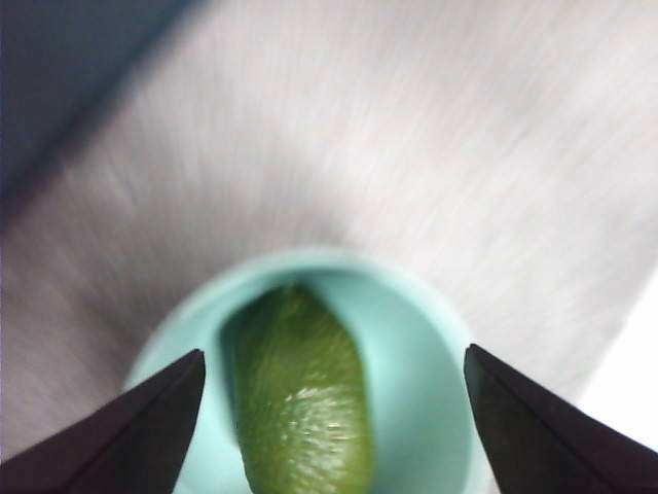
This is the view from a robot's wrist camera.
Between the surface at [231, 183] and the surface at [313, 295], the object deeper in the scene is the surface at [231, 183].
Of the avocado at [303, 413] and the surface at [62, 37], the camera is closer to the avocado at [303, 413].
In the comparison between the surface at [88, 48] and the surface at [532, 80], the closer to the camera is the surface at [88, 48].
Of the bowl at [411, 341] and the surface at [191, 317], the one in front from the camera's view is the surface at [191, 317].
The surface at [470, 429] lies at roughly 168 mm from the camera.
